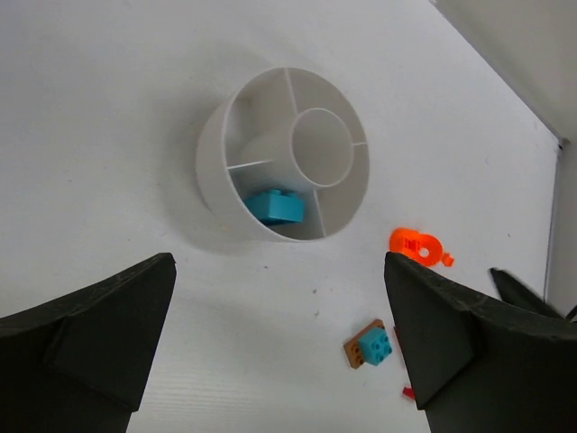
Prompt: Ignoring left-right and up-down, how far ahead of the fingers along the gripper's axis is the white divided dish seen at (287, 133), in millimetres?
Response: 136 mm

